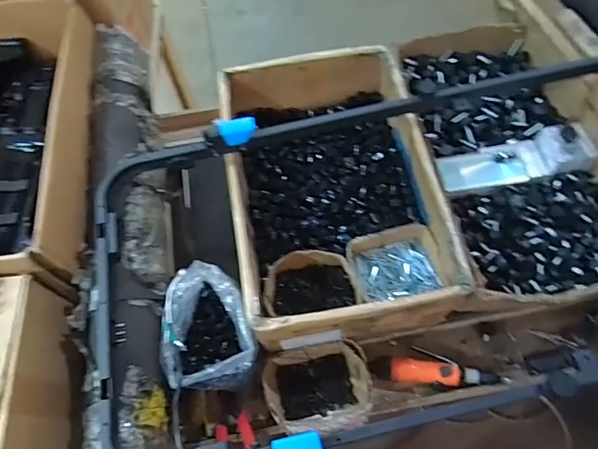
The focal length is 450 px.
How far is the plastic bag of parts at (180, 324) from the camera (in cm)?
71.8
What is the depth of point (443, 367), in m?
0.770
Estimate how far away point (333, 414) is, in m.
0.713
